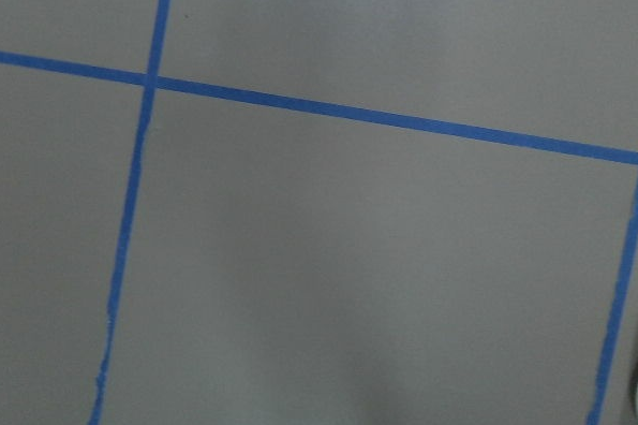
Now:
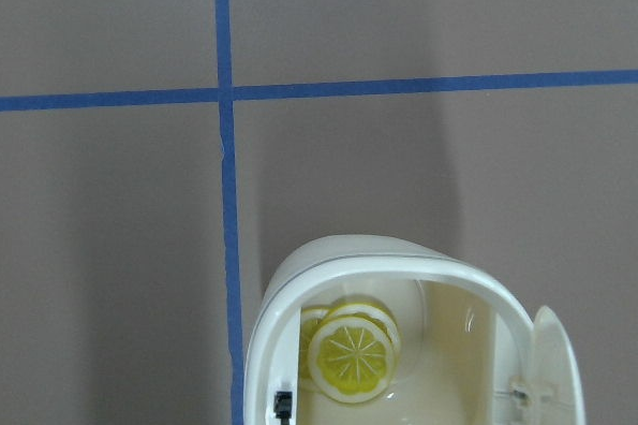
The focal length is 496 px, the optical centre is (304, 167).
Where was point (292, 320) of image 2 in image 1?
out of view
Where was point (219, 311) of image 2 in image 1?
[596, 348]
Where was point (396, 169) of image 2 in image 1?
out of view
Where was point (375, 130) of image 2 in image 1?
out of view
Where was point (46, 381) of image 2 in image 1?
[433, 370]
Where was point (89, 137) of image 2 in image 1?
[517, 173]
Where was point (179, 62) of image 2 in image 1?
[613, 124]
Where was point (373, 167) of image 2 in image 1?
out of view
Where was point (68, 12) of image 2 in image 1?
[523, 59]
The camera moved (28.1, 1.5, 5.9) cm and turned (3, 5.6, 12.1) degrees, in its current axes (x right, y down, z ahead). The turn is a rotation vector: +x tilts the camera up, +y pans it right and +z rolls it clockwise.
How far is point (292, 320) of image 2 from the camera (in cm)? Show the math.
Same point in image 1: out of view, so can't triangulate
Estimated depth ≈ 22.0 cm
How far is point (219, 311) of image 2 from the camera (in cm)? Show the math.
Same point in image 1: (596, 348)
Lens distortion: small
Without the rotation = (596, 348) rotated by (-3, -5.6, -12.1) degrees = (571, 309)
Shift in x = 571 − 219 = 352 px
Pixels from centre = 571 − 304 = 267 px
Depth = (focal length × move right − pixels from centre × move ahead) ÷ shift = (496 × 28.1 − 267 × 5.9) ÷ 352 = (13937.6 − 1575.3) ÷ 352 = 12362.3 ÷ 352 = 35.1 cm
